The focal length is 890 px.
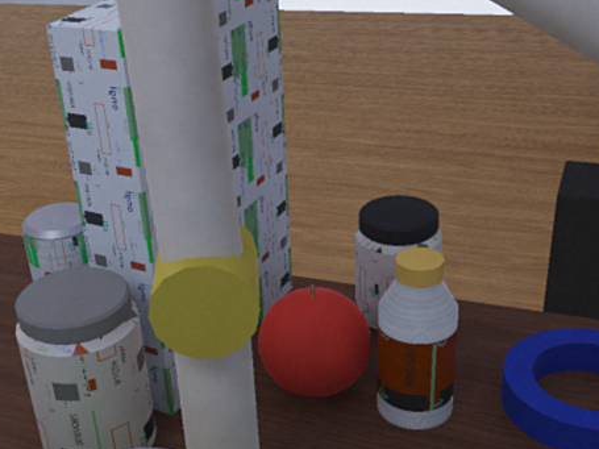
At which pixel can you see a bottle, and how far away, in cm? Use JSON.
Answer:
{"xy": [416, 343], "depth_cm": 57.8}

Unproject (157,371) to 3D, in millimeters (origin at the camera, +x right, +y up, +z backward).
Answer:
(-99, -103, -615)

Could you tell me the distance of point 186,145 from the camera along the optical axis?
0.40 m

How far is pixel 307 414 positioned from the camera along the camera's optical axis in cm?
62.8

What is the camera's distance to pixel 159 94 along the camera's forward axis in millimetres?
387

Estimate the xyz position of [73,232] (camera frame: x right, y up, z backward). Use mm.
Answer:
(-156, -5, -604)

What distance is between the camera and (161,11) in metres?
0.37

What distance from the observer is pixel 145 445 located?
1.914 ft

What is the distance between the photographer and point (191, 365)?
0.46 m

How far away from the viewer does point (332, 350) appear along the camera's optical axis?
0.60m

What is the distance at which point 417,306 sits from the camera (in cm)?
57.3

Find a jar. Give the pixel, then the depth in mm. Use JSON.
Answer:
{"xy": [84, 366], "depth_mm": 528}
